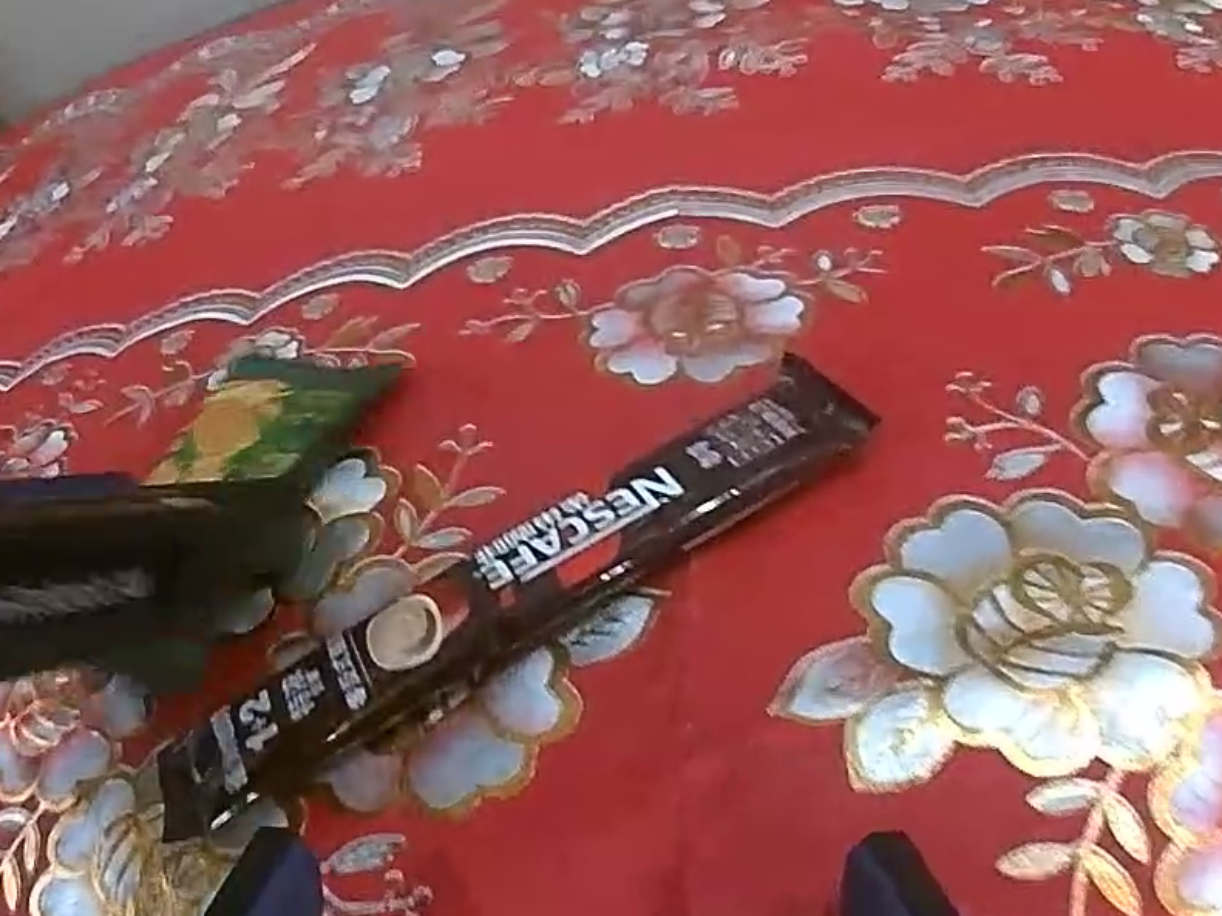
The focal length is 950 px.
The span of the dark Nescafe coffee stick at (382,678) from edge to edge is 0.02 m.
The camera sees the dark Nescafe coffee stick at (382,678) at a depth of 0.16 m.
